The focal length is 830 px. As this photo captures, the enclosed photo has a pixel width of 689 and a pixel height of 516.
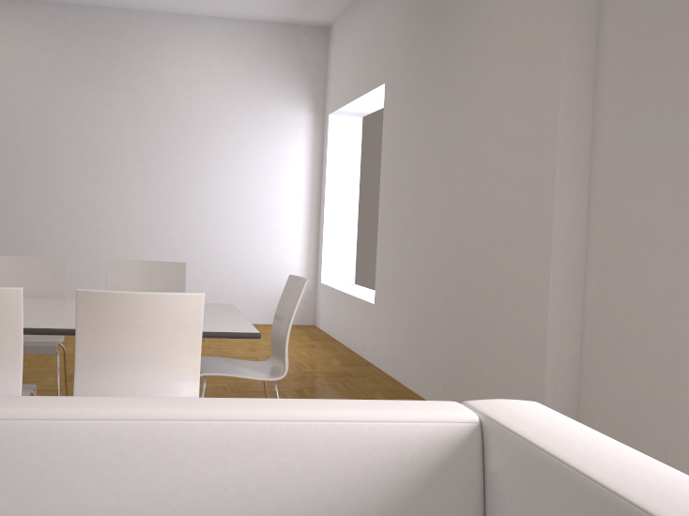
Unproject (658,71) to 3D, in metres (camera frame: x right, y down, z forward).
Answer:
(1.36, -0.81, 3.65)

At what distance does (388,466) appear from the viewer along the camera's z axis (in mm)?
1587

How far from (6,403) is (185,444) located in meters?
0.33

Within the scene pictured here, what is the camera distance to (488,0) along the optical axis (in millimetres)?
5051

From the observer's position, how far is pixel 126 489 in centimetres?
147

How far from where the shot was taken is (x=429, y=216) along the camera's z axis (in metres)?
5.97

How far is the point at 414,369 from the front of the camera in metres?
6.18

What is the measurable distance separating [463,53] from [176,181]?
479cm

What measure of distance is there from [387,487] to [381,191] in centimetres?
573

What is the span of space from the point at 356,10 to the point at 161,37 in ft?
7.68

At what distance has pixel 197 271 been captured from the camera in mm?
9476

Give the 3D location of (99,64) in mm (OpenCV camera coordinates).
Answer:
(-2721, -2157, 9111)

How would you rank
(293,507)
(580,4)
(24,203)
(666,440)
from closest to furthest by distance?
1. (293,507)
2. (666,440)
3. (580,4)
4. (24,203)

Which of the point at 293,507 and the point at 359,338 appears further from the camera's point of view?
the point at 359,338

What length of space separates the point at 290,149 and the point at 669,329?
6.62 m

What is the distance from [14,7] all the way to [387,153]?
471 cm

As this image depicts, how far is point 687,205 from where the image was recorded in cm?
344

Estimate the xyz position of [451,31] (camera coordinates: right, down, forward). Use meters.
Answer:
(0.73, -1.55, 5.67)

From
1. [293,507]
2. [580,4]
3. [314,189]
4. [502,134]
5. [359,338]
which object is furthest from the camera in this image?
[314,189]

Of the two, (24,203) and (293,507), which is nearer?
(293,507)

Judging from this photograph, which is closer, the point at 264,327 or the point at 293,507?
the point at 293,507

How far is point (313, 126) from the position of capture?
9691mm

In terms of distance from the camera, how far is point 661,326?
3584mm
